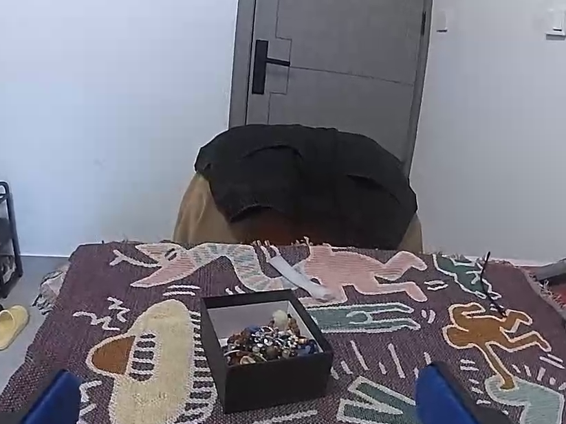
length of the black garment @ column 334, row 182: 483 mm
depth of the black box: 374 mm
